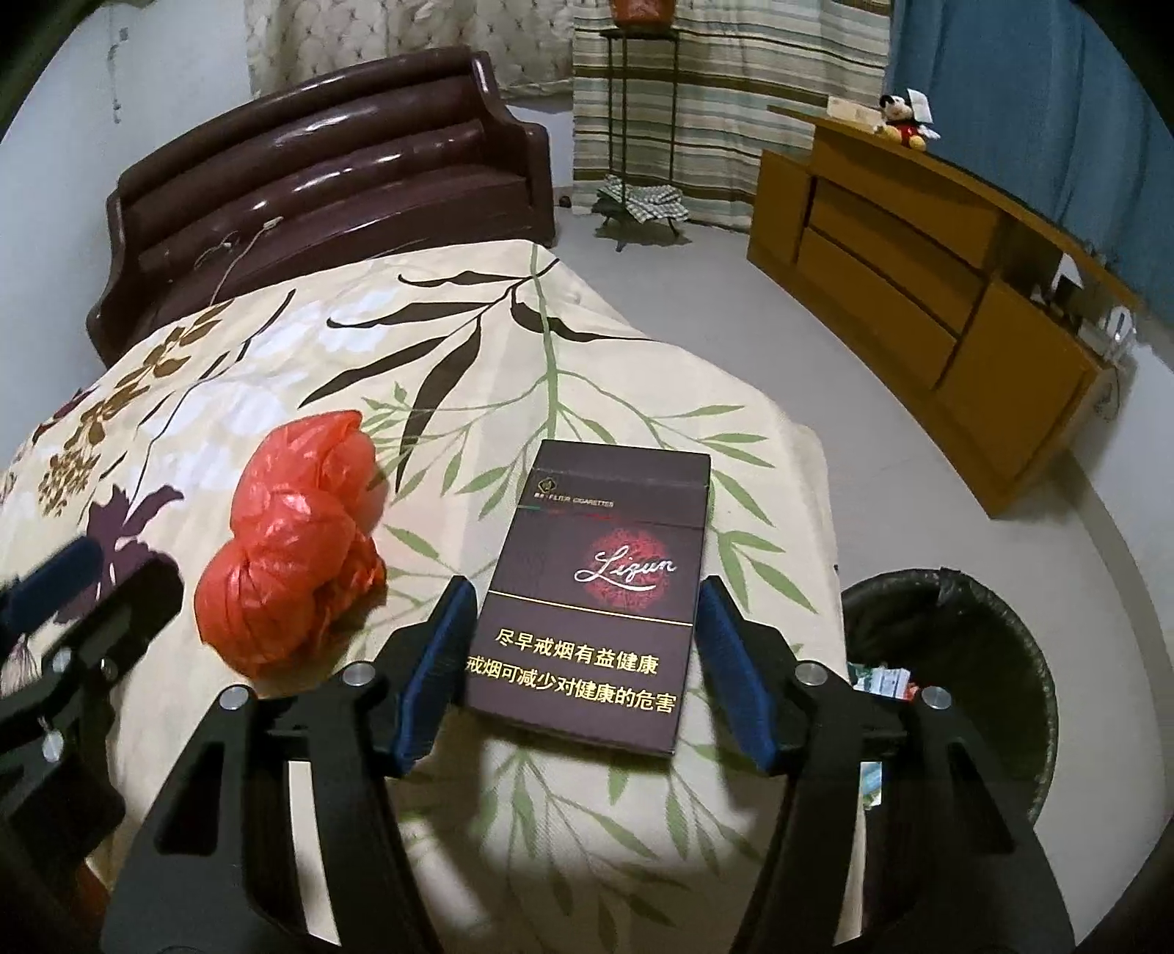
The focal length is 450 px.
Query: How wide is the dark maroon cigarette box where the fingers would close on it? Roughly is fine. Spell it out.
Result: fifty-two millimetres
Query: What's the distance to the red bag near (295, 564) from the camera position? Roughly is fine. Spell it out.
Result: one hundred five millimetres
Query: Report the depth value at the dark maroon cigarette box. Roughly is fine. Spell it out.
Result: one hundred five millimetres
